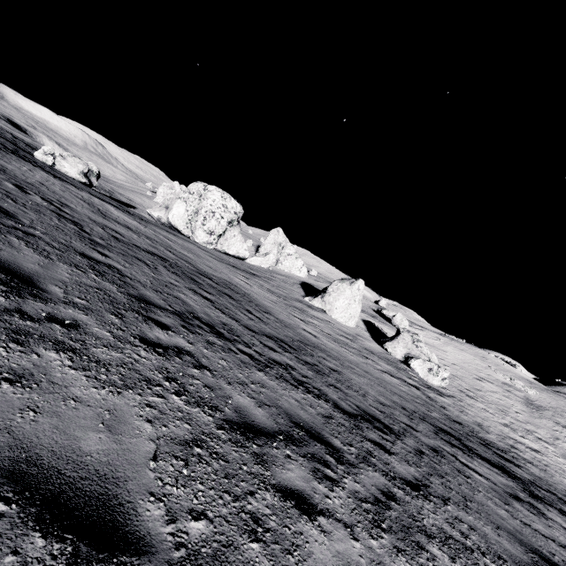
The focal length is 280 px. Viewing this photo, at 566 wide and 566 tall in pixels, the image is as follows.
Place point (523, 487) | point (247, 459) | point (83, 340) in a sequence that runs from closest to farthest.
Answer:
point (247, 459), point (83, 340), point (523, 487)

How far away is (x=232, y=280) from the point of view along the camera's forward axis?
18969 mm

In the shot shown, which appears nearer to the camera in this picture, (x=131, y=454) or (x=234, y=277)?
(x=131, y=454)

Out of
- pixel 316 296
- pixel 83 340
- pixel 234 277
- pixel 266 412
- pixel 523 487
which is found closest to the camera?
pixel 83 340

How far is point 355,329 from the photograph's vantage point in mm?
27719

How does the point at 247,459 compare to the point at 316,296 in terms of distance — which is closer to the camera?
the point at 247,459

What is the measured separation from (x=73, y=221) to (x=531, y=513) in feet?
58.3

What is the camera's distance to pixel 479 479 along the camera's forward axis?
8.84 m

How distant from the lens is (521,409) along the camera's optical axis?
94.0 feet

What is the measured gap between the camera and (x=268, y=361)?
7.83m

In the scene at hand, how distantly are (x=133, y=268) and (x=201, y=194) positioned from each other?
28740mm

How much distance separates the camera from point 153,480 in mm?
2572

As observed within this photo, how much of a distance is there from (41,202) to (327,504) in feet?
41.2

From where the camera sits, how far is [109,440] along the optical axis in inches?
106

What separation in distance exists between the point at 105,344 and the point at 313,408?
4.55 m

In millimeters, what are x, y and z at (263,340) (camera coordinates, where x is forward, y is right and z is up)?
(9633, -677, -1942)

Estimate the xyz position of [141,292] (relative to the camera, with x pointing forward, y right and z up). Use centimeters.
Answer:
(720, -359, -24)

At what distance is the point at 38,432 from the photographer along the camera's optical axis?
7.80 feet

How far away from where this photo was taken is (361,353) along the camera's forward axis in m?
19.4

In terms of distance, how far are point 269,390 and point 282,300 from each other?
57.0ft

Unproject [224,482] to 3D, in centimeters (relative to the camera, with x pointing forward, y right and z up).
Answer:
(303, -63, -213)

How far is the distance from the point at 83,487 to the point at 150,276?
7629 millimetres

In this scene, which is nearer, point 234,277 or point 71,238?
point 71,238
